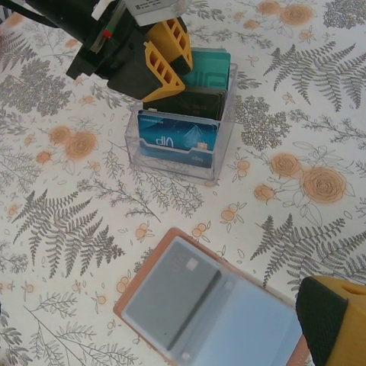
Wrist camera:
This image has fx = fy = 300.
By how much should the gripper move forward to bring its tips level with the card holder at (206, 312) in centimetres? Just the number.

12.2

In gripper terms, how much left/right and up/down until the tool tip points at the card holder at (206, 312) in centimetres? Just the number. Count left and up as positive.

-5.4, -15.4

